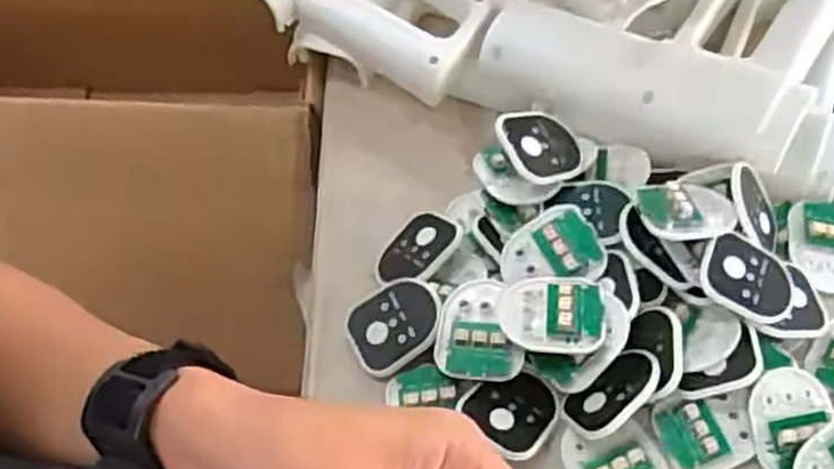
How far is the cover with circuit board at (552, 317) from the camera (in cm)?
42.7
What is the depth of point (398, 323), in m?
0.449
